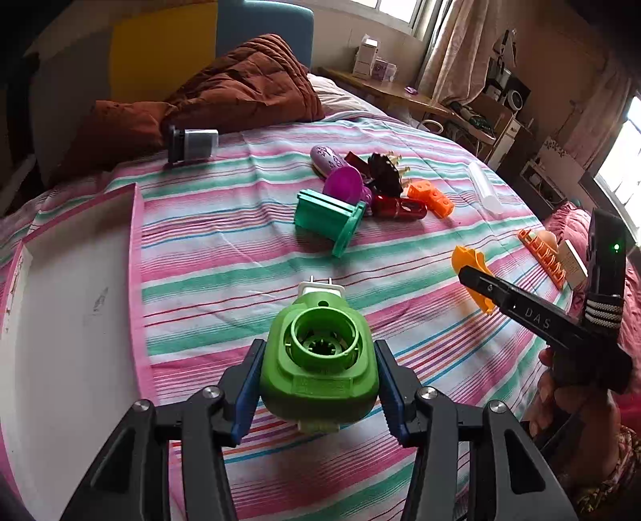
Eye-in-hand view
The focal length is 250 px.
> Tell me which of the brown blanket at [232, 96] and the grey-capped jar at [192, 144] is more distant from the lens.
brown blanket
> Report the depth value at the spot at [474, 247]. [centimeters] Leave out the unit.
28.0
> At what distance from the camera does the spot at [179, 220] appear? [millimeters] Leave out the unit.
208
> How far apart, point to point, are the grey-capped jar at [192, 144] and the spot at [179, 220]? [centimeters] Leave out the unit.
11.3
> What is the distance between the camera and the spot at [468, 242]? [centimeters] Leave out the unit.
28.4
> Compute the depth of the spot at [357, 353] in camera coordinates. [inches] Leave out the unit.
3.8
